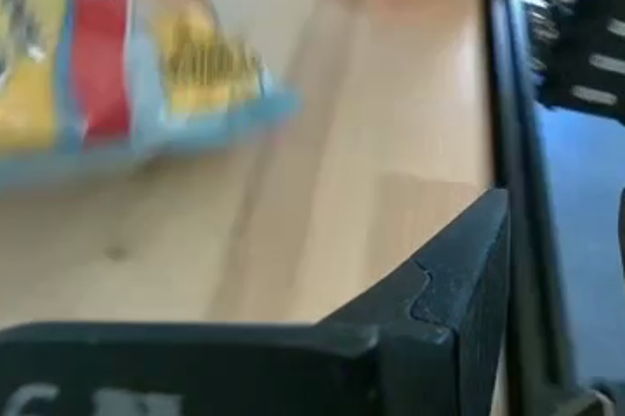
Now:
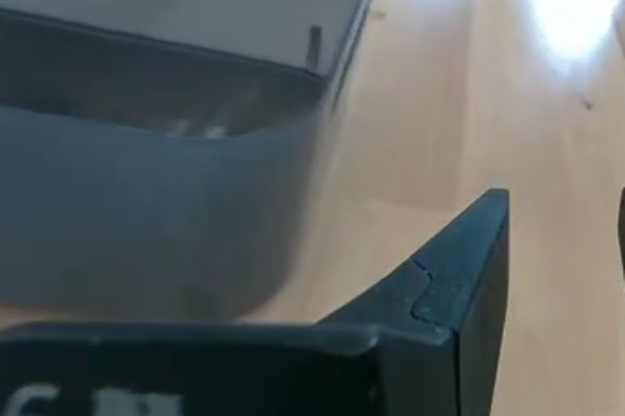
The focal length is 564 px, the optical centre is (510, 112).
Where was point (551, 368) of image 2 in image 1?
out of view
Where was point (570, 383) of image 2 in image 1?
out of view
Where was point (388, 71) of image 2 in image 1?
out of view
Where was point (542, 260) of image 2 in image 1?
out of view
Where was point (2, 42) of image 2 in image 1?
out of view
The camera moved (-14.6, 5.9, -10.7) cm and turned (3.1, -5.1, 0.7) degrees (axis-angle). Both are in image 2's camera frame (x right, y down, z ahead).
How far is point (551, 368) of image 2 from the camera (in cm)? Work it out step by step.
In image 1: out of view, so can't triangulate
Depth by eye ≈ 18.0 cm
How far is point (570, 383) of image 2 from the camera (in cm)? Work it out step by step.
In image 1: out of view, so can't triangulate
Depth by eye ≈ 17.7 cm
